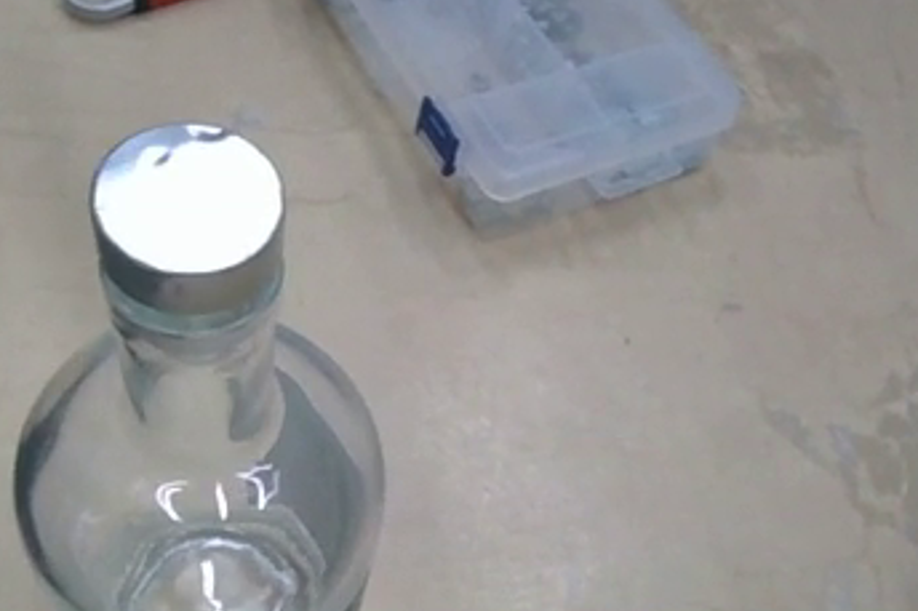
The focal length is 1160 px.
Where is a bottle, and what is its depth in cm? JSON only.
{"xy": [201, 465], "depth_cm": 25.2}
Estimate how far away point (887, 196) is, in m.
0.57
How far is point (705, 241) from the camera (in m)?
0.54
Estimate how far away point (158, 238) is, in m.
0.19
